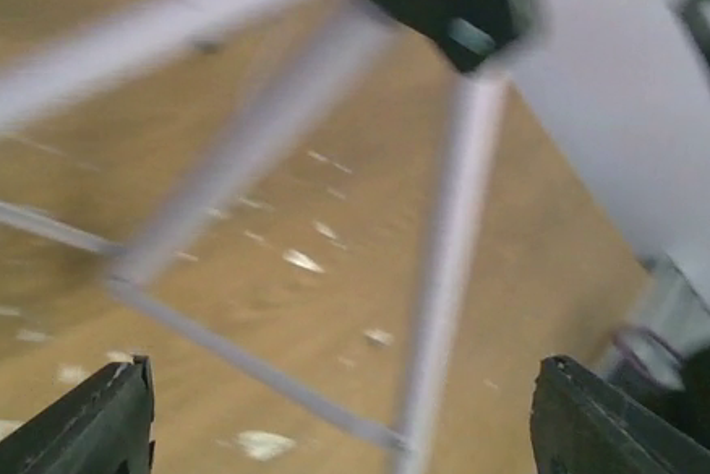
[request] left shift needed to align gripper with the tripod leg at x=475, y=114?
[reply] No.
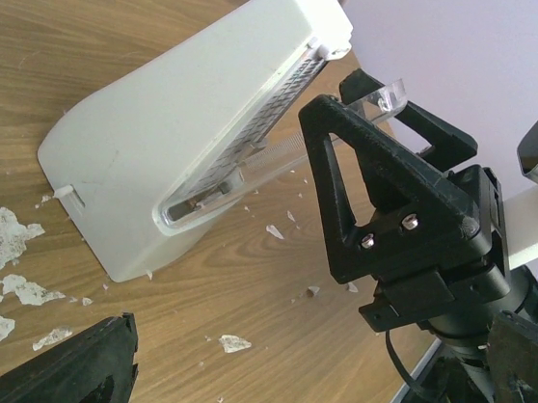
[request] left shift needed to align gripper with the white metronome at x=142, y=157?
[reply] Yes.
